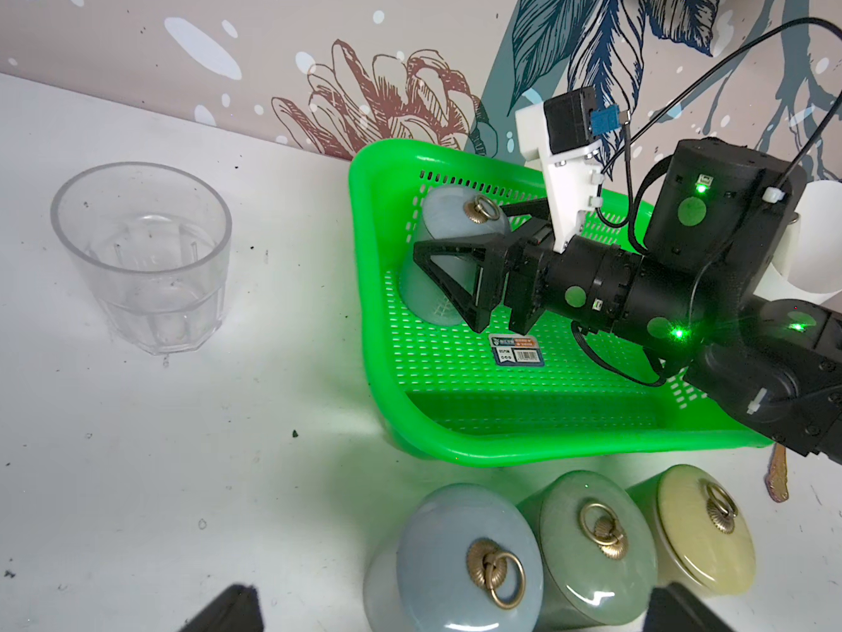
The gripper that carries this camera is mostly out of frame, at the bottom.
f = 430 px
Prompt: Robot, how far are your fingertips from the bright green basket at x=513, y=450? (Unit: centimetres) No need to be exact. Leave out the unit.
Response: 15

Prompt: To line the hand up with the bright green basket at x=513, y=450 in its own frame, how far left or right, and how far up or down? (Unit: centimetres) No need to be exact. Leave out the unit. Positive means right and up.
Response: [3, -7]

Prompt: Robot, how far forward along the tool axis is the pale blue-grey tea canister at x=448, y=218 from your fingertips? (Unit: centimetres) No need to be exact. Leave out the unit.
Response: 26

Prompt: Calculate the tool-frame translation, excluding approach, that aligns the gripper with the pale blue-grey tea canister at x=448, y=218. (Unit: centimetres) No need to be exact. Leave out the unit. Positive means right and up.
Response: [-1, 3]

